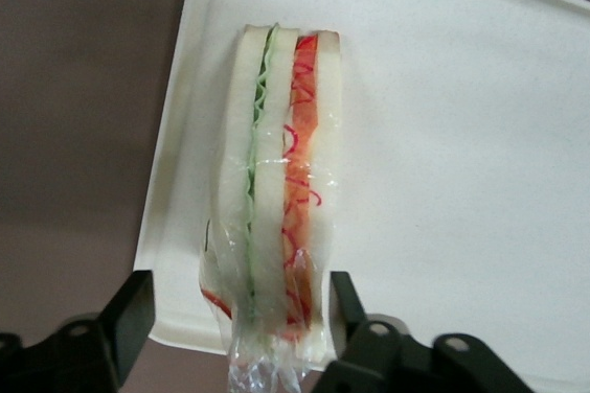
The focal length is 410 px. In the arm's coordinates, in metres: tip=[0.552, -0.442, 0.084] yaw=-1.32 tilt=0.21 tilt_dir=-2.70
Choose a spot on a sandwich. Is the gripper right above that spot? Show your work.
Sandwich: at (275, 202)
Going straight down, the gripper lands at: (243, 284)
Error right in the picture ≈ 0.013 m
Error up in the picture ≈ 0.036 m
Picture right, in the arm's axes = (cos(yaw), sin(yaw)) = (cos(-1.32), sin(-1.32)) = (0.248, -0.969)
Picture up, in the arm's axes = (-sin(yaw), cos(yaw)) = (0.969, 0.248)
Move = error right × picture right + error up × picture up = 0.013 × (0.248, -0.969) + 0.036 × (0.969, 0.248) = (0.038, -0.004) m
Goal = tip + move = (0.552, -0.442) + (0.038, -0.004) = (0.590, -0.446) m
Length of the move = √(0.038² + (-0.004)²) = 0.038 m
Lined up (within 0.02 m)? 0.038 ≥ 0.02, so no
